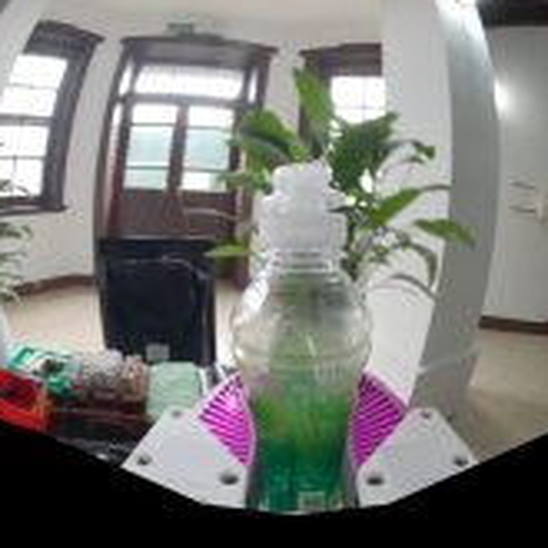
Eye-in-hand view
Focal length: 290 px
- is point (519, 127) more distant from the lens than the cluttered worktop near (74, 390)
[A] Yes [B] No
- [A] Yes
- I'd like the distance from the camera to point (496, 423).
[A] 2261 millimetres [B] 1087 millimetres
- [B] 1087 millimetres
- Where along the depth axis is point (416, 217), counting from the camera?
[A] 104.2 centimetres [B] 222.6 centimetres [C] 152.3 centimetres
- [A] 104.2 centimetres
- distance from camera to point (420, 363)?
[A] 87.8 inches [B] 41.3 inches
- [B] 41.3 inches
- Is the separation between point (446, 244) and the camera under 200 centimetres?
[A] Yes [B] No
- [A] Yes
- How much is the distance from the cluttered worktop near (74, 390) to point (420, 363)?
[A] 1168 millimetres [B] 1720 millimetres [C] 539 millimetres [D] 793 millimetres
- [A] 1168 millimetres
